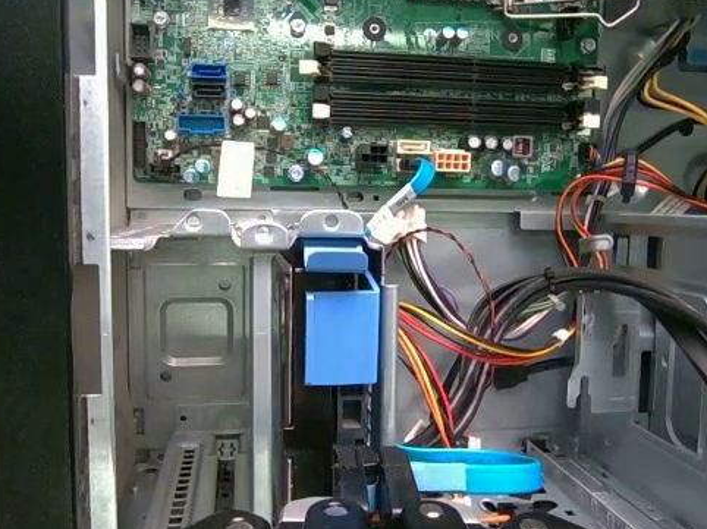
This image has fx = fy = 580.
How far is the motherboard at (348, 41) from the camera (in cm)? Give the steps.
True size ≈ 24.2 cm
Edge pixels: (129, 41), (596, 41)
Size in pixels = 596 − 129 = 467 px
Depth = focal length × true size / size in pixels = 580 × 24.2 / 467 = 30.1 cm
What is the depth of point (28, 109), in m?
0.128
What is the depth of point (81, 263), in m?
0.137
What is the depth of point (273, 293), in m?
0.161
